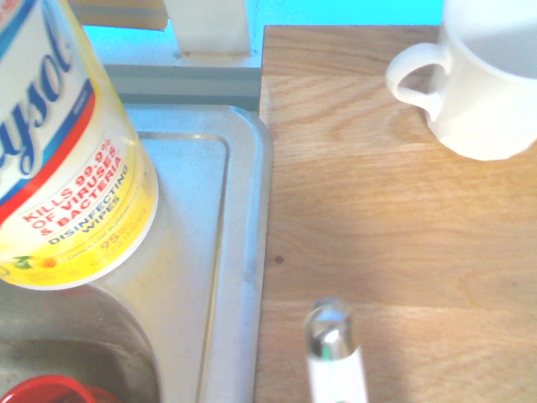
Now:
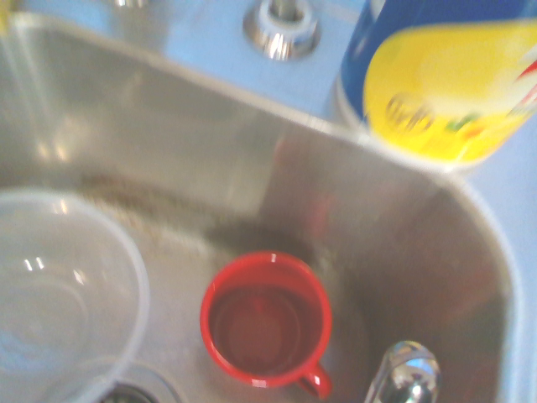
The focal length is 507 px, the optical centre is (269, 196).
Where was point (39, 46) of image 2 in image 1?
out of view
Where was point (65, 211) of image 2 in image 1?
out of view
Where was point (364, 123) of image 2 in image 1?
out of view
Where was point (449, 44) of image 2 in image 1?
out of view
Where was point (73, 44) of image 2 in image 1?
out of view
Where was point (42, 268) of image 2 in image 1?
out of view
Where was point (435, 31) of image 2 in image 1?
out of view
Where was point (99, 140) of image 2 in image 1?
out of view
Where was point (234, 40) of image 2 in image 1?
out of view
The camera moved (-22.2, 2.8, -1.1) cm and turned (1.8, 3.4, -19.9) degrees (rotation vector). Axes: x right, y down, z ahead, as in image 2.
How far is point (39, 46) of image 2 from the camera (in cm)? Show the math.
Same point in image 1: out of view, so can't triangulate
Estimated depth ≈ 30.0 cm
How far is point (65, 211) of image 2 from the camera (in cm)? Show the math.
Same point in image 1: out of view, so can't triangulate
Estimated depth ≈ 37.1 cm
